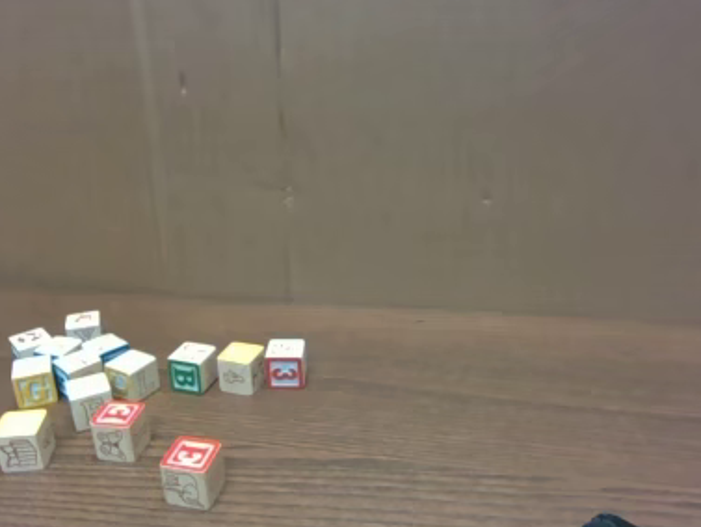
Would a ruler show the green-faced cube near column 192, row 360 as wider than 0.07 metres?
no
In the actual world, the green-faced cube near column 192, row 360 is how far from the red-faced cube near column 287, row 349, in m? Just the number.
0.077
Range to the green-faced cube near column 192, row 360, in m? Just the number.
0.487
